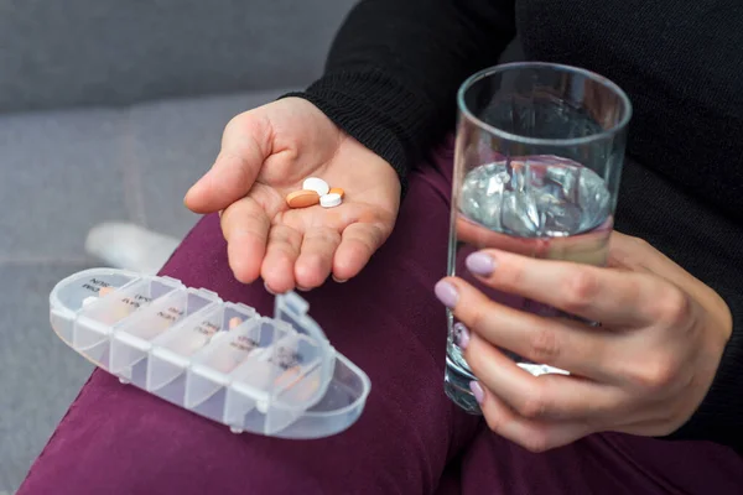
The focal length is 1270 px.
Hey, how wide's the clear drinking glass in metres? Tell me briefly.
To grasp the clear drinking glass, the gripper must open about 0.067m.
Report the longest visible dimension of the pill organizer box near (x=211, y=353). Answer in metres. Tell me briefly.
Measured along its longest side, the pill organizer box near (x=211, y=353) is about 0.138m.
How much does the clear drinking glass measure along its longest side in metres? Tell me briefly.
The maximum extent of the clear drinking glass is roughly 0.142m.
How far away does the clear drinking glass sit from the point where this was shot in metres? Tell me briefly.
In this image, the depth of the clear drinking glass is roughly 0.502m.
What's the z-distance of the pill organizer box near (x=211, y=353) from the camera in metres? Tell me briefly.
The estimated depth of the pill organizer box near (x=211, y=353) from the camera is 0.522m.
